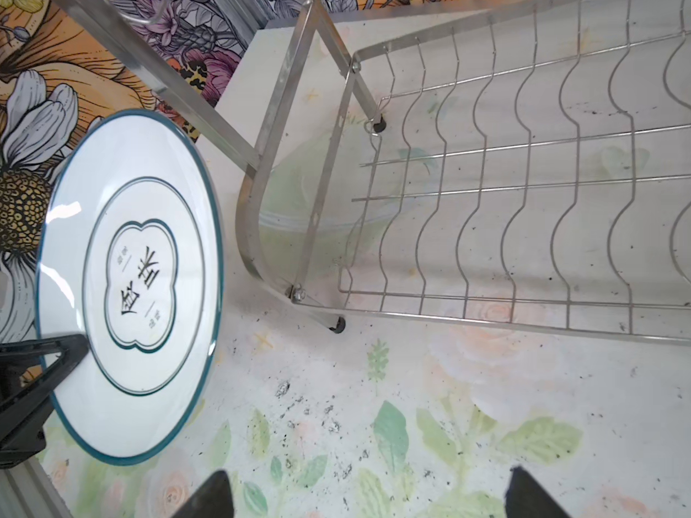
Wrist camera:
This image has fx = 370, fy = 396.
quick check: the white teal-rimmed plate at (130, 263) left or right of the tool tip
Pretty sure it's left.

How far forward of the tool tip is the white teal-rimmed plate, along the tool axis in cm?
Something like 15.8 centimetres.

